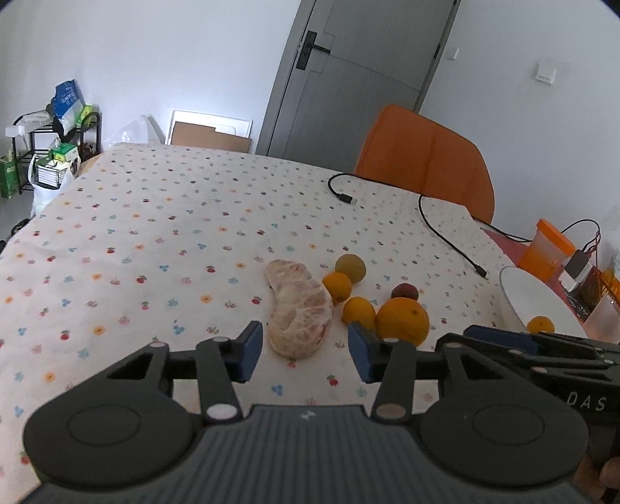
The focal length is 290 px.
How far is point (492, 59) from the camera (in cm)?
90.3
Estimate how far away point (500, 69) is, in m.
0.876
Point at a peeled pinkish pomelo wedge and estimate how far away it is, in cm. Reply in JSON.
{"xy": [299, 310], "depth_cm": 18.9}
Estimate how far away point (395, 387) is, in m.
0.069
